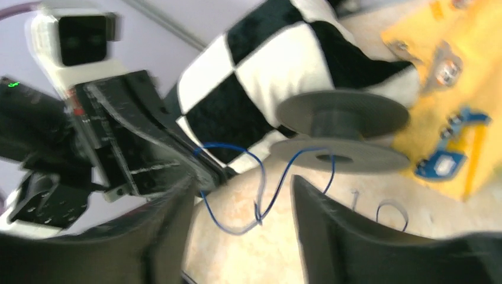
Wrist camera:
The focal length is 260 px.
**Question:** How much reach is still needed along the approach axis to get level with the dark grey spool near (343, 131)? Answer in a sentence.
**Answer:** The fingertips would come level with the dark grey spool near (343, 131) after a forward move of 0.169 meters.

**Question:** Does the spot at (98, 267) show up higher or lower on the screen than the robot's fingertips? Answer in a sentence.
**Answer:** In the picture, the spot at (98, 267) appears lower than the robot's fingertips.

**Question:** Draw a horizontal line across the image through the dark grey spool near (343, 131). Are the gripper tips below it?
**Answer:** Yes.

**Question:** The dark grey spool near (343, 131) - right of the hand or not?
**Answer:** yes

